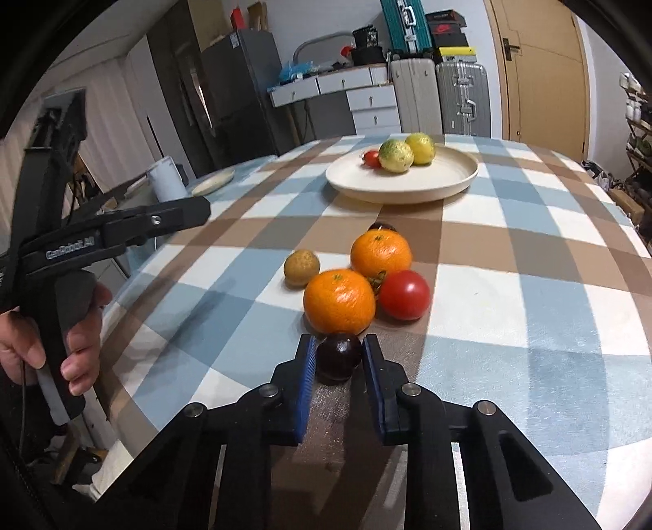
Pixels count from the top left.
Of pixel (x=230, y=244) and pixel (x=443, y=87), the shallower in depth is pixel (x=230, y=244).
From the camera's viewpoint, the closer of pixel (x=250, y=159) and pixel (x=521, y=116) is pixel (x=521, y=116).
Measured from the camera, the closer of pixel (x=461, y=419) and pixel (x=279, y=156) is pixel (x=461, y=419).
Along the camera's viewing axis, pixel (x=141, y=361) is 16.8 centimetres out.
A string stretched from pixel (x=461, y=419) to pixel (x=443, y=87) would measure 182.5 centimetres.
